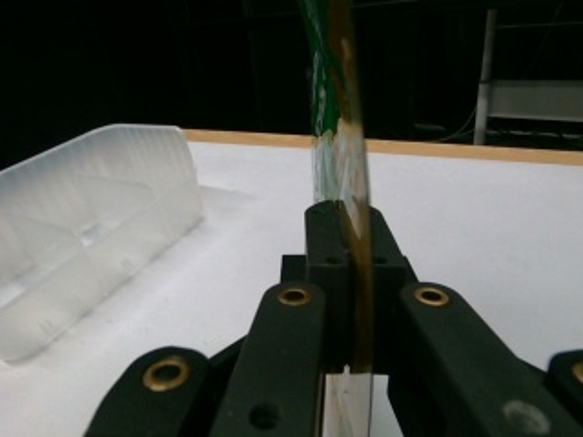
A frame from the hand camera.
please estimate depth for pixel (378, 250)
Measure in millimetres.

87 mm

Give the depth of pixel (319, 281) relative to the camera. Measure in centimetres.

8.1 cm

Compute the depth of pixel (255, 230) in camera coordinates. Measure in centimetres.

38.2 cm

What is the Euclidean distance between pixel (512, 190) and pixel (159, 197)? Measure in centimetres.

32.4 cm

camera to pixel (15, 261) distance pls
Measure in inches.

15.2 in

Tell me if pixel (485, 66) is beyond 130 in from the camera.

no

